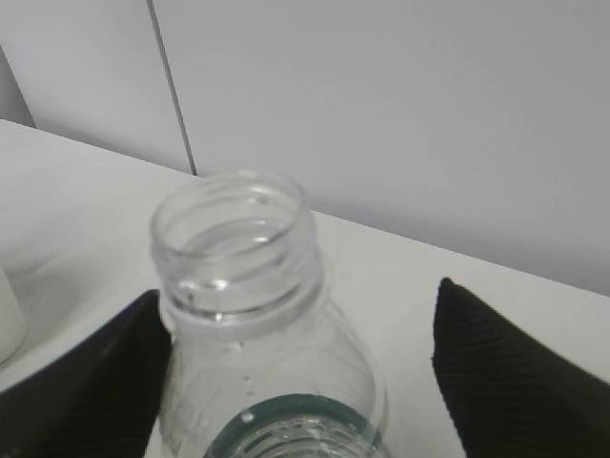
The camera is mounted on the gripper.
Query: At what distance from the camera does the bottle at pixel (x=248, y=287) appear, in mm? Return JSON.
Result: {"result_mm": 326}
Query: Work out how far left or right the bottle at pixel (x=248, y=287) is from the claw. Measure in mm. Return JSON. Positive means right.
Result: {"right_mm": -35}
